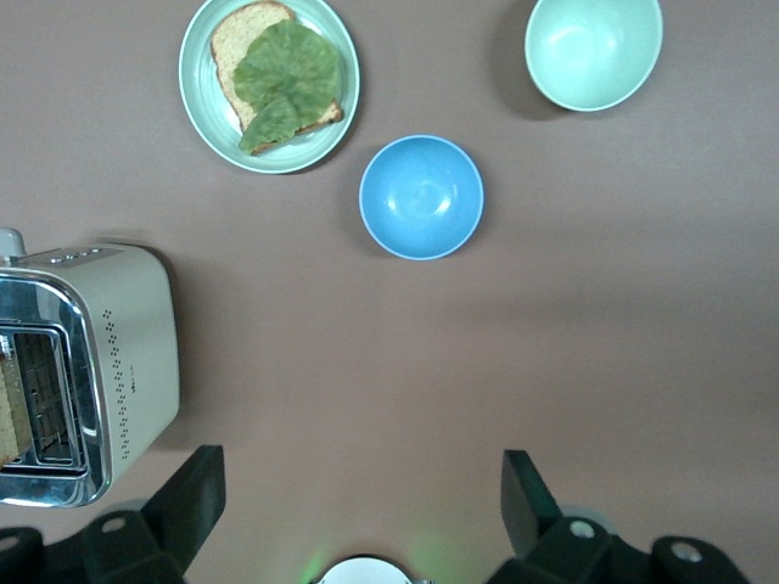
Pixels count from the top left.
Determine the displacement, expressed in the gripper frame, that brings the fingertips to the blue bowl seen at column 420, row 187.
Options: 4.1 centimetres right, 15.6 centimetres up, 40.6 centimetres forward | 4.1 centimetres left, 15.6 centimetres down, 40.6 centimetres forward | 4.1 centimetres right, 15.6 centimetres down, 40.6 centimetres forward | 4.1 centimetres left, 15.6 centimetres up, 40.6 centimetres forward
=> 4.1 centimetres right, 15.6 centimetres up, 40.6 centimetres forward
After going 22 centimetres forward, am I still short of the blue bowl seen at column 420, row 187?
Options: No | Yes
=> Yes
